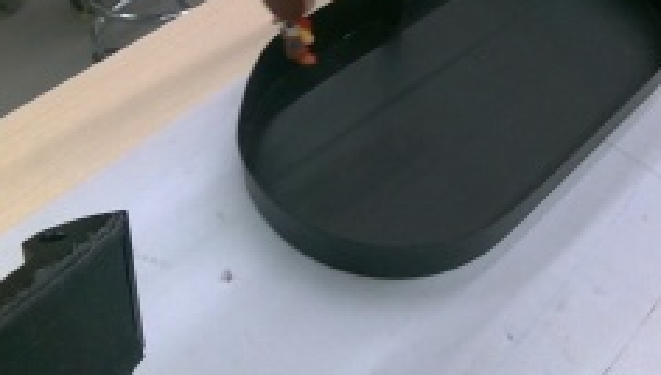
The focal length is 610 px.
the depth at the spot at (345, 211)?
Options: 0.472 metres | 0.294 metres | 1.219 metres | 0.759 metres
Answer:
0.294 metres
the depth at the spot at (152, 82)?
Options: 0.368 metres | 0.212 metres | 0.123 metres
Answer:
0.368 metres
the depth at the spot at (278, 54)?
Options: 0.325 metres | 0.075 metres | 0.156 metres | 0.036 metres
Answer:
0.325 metres
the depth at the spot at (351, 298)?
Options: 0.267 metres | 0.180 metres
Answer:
0.267 metres
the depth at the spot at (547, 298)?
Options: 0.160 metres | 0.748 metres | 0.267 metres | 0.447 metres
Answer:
0.267 metres
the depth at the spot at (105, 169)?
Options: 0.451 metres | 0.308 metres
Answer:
0.308 metres
